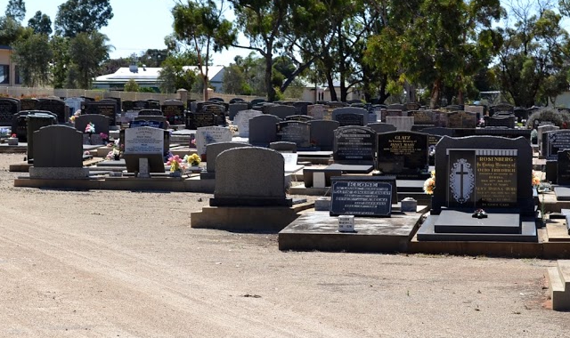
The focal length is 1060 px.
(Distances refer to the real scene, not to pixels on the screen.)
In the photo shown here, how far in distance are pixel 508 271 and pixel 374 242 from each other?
7.10 ft

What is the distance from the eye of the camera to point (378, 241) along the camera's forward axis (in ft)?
44.4

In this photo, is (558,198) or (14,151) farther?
(14,151)

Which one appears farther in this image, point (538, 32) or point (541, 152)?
point (538, 32)

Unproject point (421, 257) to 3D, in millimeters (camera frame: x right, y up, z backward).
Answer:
(1685, -1094, -13052)

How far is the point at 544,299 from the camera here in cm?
1021

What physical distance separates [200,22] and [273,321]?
5981cm

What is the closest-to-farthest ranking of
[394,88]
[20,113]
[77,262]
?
[77,262], [20,113], [394,88]

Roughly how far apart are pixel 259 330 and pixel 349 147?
13181 mm

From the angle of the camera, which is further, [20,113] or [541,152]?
[20,113]

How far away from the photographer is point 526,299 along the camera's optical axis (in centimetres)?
1022

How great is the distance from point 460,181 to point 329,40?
6094 centimetres

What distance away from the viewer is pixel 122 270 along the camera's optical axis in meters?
11.5

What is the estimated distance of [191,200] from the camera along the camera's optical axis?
19.6 meters

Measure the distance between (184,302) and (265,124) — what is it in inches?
741

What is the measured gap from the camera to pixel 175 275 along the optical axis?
1136 cm

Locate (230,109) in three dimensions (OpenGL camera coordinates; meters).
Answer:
(-2.65, 2.88, -51.91)

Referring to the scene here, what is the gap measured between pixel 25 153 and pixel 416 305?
2172 centimetres

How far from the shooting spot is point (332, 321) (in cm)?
904

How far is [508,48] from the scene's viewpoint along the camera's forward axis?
6719 centimetres

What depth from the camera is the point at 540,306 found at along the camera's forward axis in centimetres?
989

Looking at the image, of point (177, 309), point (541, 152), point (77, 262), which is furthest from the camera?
point (541, 152)

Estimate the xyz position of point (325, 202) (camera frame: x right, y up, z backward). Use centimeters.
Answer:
(61, -50, -1606)
